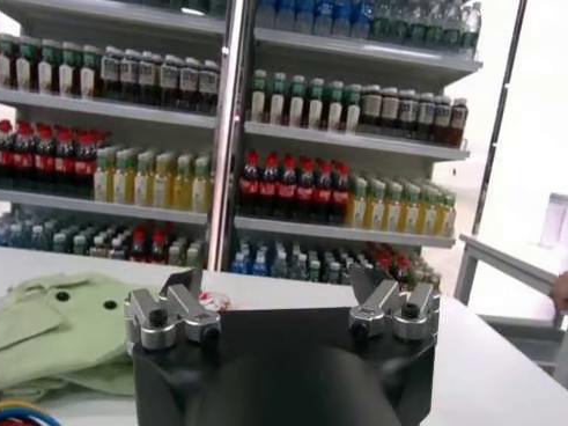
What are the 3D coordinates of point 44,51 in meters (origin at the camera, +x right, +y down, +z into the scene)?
(-0.849, -0.572, 1.359)

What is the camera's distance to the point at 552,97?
80.47 inches

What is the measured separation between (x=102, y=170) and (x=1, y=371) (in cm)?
122.8

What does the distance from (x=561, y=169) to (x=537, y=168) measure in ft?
0.481

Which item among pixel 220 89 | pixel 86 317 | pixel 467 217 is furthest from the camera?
pixel 467 217

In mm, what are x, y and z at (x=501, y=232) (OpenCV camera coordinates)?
(1246, 110, 2179)

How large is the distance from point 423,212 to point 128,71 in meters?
1.229

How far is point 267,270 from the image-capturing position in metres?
1.520

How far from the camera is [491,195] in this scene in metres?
2.121

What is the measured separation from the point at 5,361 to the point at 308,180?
123.2 cm

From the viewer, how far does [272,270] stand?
1.495 m

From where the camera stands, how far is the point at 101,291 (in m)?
0.449

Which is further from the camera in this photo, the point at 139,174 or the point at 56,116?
the point at 56,116

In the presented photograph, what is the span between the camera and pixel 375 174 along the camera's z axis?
178.9 cm

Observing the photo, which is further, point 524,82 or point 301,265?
point 524,82

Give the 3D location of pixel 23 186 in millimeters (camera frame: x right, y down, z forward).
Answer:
(-963, -96, 1414)

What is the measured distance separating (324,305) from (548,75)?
2146 millimetres

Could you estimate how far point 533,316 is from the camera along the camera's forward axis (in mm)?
2285

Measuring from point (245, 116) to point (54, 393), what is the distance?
1.242 meters

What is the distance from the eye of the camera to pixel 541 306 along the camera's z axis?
2269 millimetres

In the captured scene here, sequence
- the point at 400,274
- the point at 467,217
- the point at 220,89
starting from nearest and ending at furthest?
1. the point at 220,89
2. the point at 400,274
3. the point at 467,217

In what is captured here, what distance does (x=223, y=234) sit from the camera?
4.540ft

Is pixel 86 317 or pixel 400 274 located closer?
pixel 86 317
